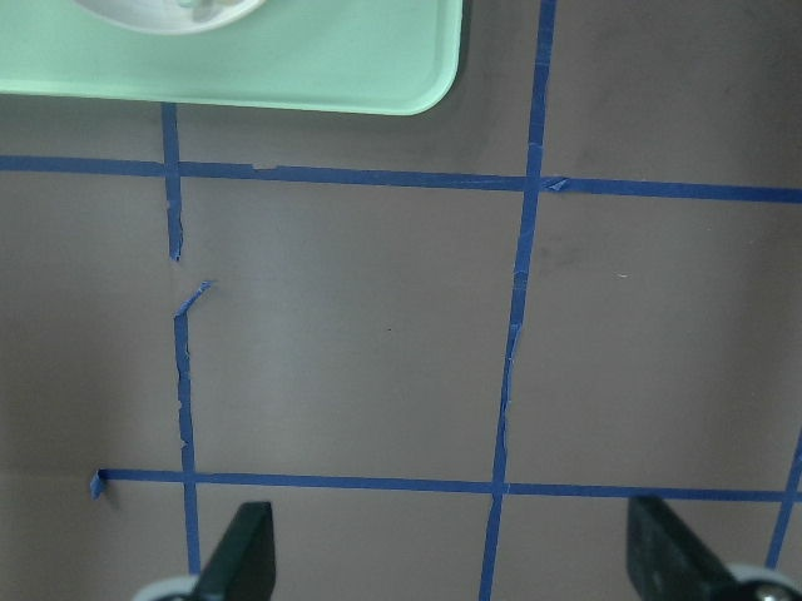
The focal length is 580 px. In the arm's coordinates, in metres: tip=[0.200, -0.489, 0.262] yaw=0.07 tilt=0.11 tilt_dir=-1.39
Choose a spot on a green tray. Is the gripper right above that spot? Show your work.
Green tray: at (382, 56)
Where the gripper would land: (417, 304)
Error right in the image ≈ -0.019 m
Error up in the image ≈ 0.167 m
Image right, in the arm's axes = (cos(yaw), sin(yaw)) = (cos(0.07), sin(0.07)) = (0.998, 0.070)
Image up, in the arm's axes = (-sin(yaw), cos(yaw)) = (-0.070, 0.998)
Move = error right × image right + error up × image up = -0.019 × (0.998, 0.070) + 0.167 × (-0.070, 0.998) = (-0.031, 0.165) m
New position = tip + move = (0.200, -0.489) + (-0.031, 0.165) = (0.169, -0.324) m
Distance to move = √((-0.031)² + 0.165²) = 0.168 m
Lined up (within 0.02 m)? 0.168 ≥ 0.02, so no
